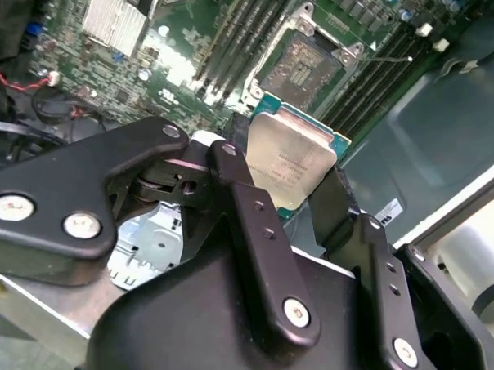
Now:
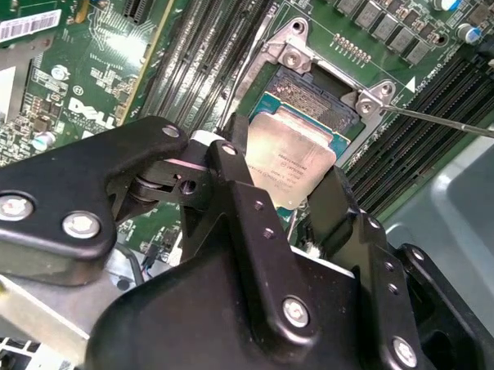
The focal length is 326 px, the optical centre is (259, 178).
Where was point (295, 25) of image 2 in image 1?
[306, 7]
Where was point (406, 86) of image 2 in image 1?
[370, 46]
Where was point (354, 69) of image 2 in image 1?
[339, 35]
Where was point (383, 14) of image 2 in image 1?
[355, 2]
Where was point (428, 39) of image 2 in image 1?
[382, 18]
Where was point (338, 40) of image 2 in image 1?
[330, 17]
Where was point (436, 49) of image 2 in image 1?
[387, 24]
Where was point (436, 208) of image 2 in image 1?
[389, 127]
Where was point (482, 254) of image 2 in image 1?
[410, 142]
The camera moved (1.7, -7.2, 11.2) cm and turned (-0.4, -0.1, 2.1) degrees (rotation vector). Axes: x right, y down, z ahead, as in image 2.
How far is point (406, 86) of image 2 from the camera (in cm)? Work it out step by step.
Match in image 1: (370, 46)
Lens distortion: small
Corrected for the turn = (370, 46) rotated by (0.4, 0.1, -2.1) degrees = (366, 39)
Parallax in y = 39 - 86 = -47 px
Pixels from centre = 39 - 178 = -139 px
Depth = (focal length × move down - pixels from centre × move ahead) / parallax = (326 × (-7.2) - (-139) × 11.2) / (-47) = (-2347.2 - (-1556.8)) / (-47) = -790.4 / (-47) = 16.8 cm
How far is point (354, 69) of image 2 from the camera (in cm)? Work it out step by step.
Match in image 1: (339, 35)
Lens distortion: small
Corrected for the turn = (339, 35) rotated by (0.4, 0.1, -2.1) degrees = (334, 29)
Parallax in y = 29 - 69 = -40 px
Pixels from centre = 29 - 178 = -149 px
Depth = (focal length × move down - pixels from centre × move ahead) / parallax = (326 × (-7.2) - (-149) × 11.2) / (-40) = (-2347.2 - (-1668.8)) / (-40) = -678.4 / (-40) = 17.0 cm
